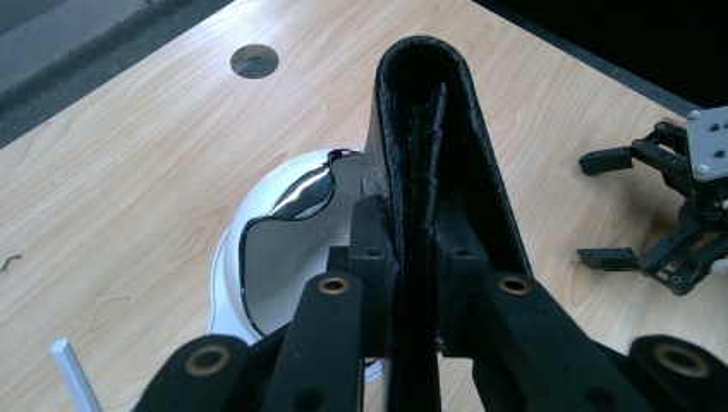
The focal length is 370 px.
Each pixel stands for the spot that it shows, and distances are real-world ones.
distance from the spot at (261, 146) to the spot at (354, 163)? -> About 14.6 centimetres
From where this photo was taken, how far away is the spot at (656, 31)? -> About 109.0 centimetres
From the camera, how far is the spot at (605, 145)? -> About 37.8 centimetres
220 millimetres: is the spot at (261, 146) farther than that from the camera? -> Yes
